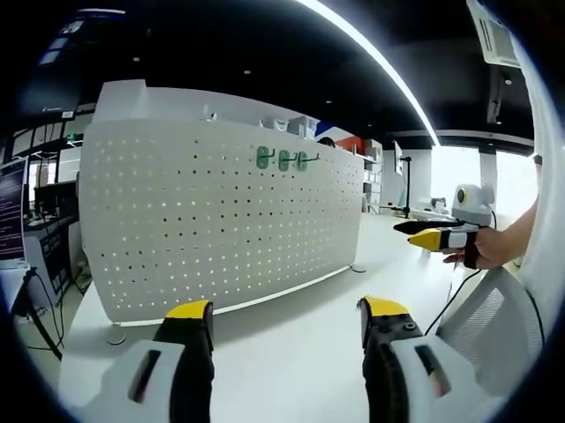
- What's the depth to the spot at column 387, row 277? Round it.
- about 51 cm
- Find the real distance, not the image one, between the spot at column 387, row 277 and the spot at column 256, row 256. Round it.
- about 43 cm
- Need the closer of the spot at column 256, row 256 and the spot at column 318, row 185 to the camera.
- the spot at column 256, row 256
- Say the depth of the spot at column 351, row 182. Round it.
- about 53 cm
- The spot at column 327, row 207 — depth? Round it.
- about 48 cm
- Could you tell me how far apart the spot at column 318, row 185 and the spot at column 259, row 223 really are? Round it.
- about 18 cm
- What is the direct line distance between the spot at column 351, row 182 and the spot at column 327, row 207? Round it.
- about 13 cm
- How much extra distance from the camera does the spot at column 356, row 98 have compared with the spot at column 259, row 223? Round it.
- about 247 cm
